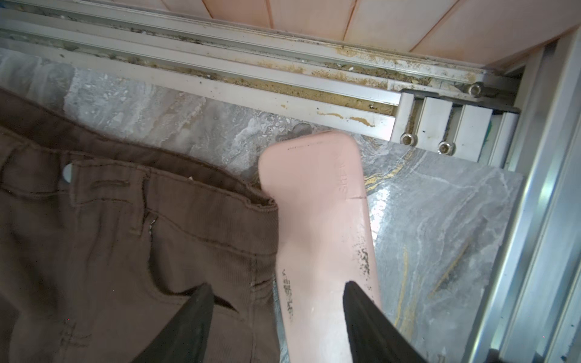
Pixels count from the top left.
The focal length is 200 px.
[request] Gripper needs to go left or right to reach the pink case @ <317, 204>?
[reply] Right.
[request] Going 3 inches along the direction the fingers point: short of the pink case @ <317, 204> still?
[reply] No.
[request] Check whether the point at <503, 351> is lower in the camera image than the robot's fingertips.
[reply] Yes.
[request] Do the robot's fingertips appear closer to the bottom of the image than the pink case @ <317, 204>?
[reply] Yes.
